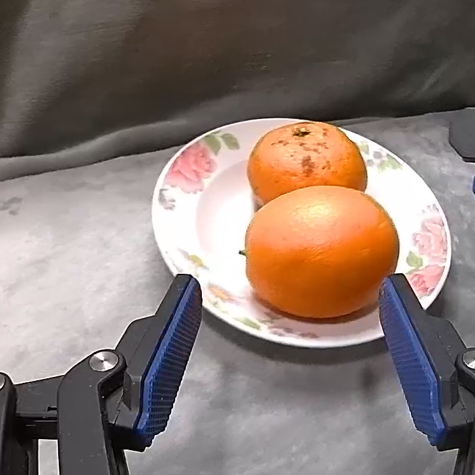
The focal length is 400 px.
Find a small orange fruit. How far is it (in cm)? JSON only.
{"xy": [322, 250], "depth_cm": 17.3}
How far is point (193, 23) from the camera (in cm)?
25.6
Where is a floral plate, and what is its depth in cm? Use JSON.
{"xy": [202, 194], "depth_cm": 24.8}
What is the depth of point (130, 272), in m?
0.213
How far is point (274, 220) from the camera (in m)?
0.184
